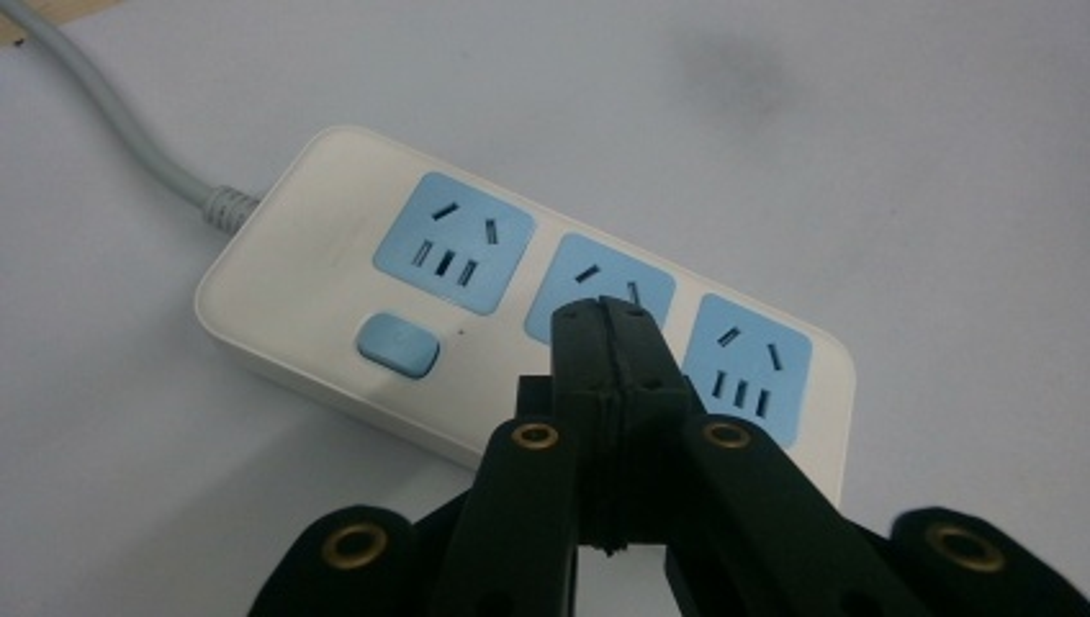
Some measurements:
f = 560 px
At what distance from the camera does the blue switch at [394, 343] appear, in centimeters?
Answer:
About 13.4 cm from the camera.
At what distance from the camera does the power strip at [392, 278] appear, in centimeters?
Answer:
About 14.1 cm from the camera.
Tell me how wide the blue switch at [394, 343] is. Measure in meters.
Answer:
About 0.012 m across.
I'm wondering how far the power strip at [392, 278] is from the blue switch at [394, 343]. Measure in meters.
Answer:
Close to 0.017 m.
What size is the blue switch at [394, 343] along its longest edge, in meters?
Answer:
About 0.019 m, I think.
